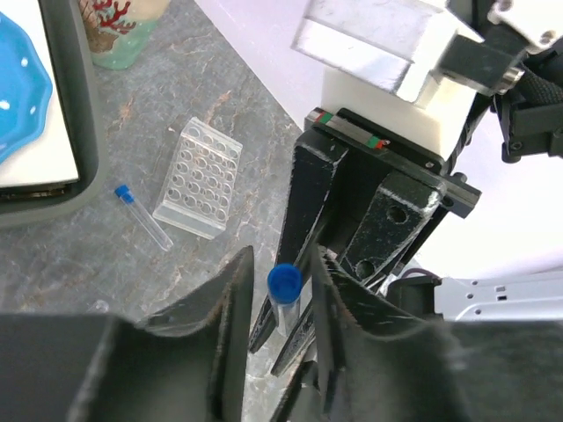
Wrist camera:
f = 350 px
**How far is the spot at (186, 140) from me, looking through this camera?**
41.2 centimetres

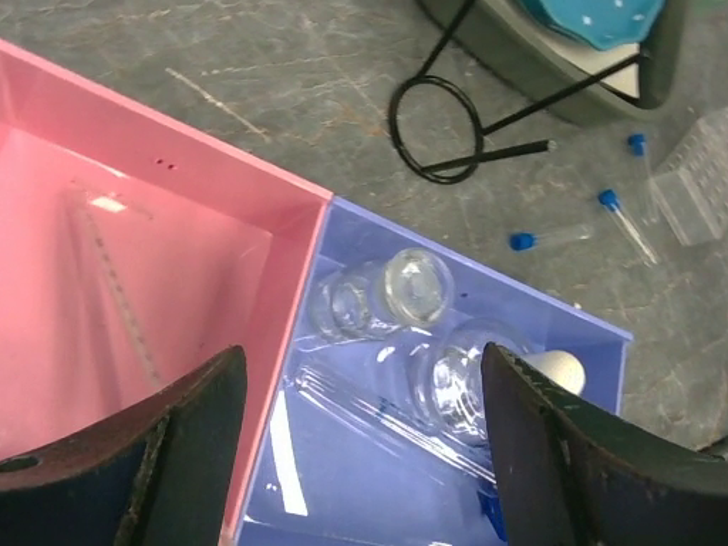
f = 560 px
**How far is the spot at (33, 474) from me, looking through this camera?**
6.7 centimetres

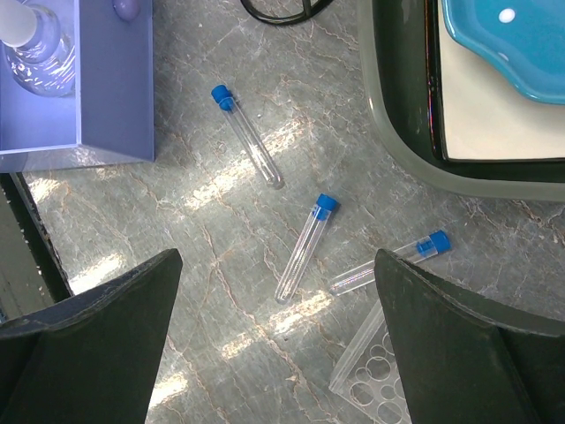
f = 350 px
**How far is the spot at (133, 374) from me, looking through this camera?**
10.3 centimetres

